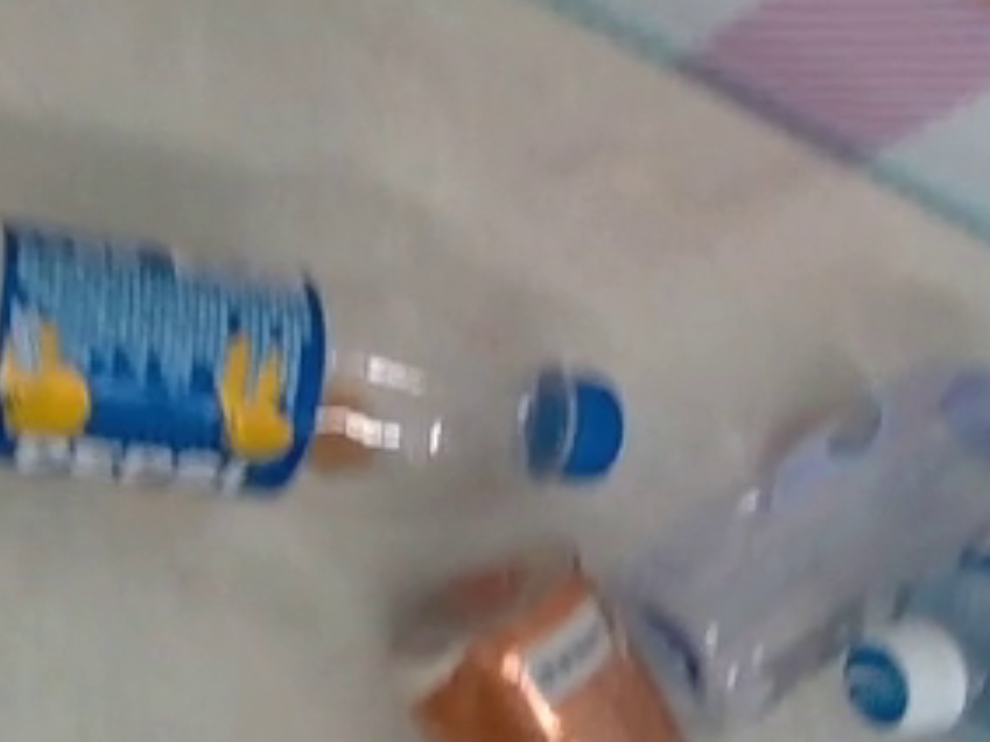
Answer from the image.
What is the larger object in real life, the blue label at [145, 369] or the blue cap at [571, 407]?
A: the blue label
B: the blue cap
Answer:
A
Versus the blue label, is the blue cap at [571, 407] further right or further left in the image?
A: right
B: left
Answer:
A
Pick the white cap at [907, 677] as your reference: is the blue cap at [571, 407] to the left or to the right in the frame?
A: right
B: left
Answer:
B
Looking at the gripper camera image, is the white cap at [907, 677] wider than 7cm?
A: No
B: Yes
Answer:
A
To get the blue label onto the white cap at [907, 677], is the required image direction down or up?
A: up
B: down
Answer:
B
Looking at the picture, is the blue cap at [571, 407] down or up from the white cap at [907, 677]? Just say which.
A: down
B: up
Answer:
B
